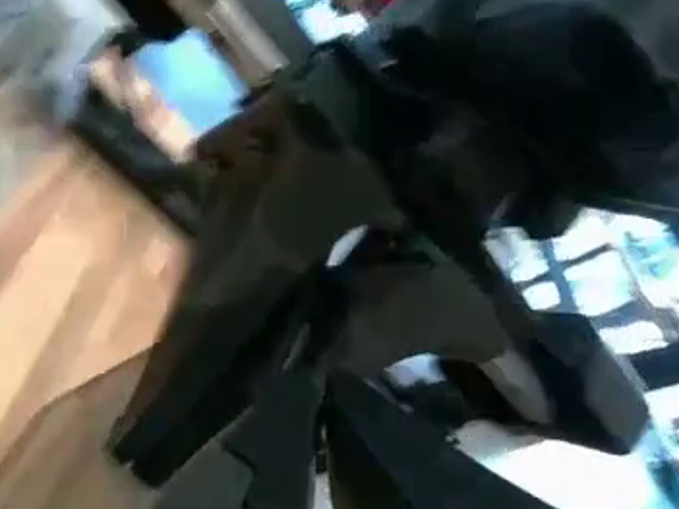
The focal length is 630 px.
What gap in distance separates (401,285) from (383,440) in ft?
0.241

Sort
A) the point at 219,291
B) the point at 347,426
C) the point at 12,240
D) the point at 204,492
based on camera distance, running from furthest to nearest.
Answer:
the point at 12,240, the point at 219,291, the point at 347,426, the point at 204,492

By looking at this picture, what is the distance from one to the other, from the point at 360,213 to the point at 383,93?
2.9 cm

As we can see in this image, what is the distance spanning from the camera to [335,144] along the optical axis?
14.0 cm

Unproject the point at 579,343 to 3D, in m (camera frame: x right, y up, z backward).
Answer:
(0.068, -0.026, -0.188)

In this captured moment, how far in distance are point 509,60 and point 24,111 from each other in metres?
0.272

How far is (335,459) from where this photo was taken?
3.52 inches

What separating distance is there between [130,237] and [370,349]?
18.84 inches

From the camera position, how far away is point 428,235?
15.0 centimetres

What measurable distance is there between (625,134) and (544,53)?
25 millimetres

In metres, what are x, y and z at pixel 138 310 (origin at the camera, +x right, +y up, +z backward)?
(-0.177, -0.049, -0.531)

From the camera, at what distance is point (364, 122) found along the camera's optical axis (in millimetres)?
143

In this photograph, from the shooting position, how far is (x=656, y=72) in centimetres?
12.5

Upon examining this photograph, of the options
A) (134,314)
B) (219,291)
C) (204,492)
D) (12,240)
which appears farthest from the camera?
(134,314)

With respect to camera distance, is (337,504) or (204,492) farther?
(337,504)

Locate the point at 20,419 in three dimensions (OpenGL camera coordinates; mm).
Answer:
(-211, -109, -386)

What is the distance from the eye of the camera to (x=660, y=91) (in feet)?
0.426

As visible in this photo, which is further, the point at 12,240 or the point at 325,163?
the point at 12,240

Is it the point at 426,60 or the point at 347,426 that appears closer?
the point at 347,426

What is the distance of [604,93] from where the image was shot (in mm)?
141

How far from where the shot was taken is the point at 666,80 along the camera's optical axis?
0.411 ft

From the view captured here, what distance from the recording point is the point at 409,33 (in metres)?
0.149
